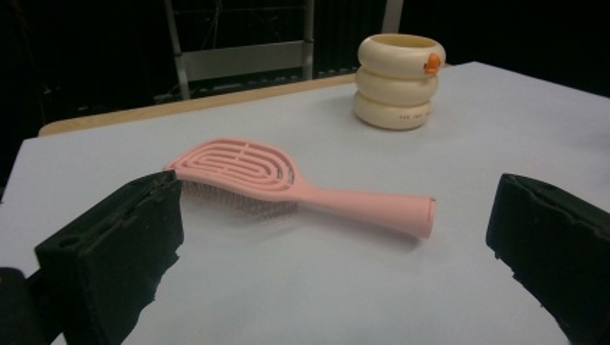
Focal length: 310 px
<question>What's the depth to the brush seen at (288, 184)?</question>
<answer>25.3 cm</answer>
<question>From the camera, how far is the spot at pixel (348, 115)?</question>
<answer>43.0 cm</answer>
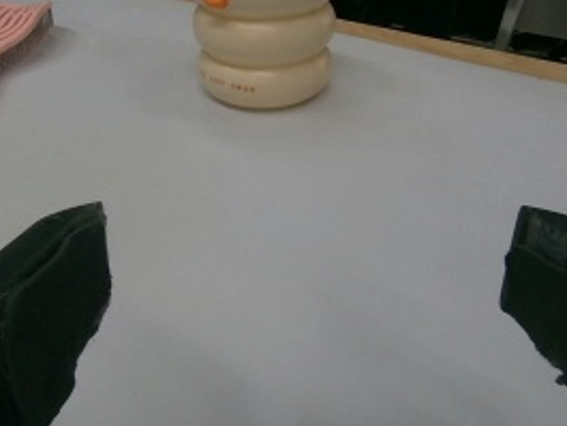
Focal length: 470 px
<question>What's the depth to the cream ringed holder seen at (266, 26)?</question>
<answer>29.5 cm</answer>
<question>From the camera, how far is the spot at pixel (135, 356)?</question>
<answer>18.2 cm</answer>
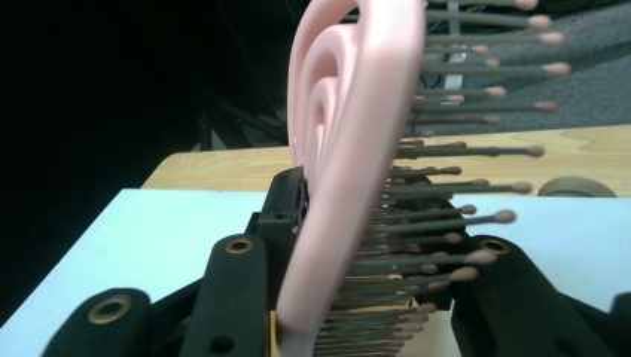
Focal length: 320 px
<question>What's the depth to the brush seen at (350, 149)?</question>
<answer>4.8 cm</answer>
<question>From the camera, how far is the spot at pixel (103, 168)?</question>
<answer>111.8 cm</answer>
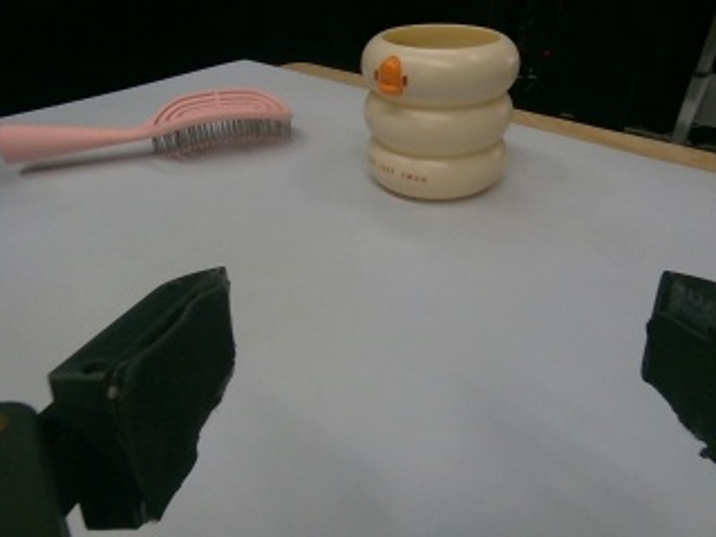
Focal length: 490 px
<question>What's the depth to the spot at pixel (332, 325)?</question>
<answer>24.0 cm</answer>
<question>From the camera, how far is the brush seen at (144, 133)?</question>
<answer>40.3 cm</answer>
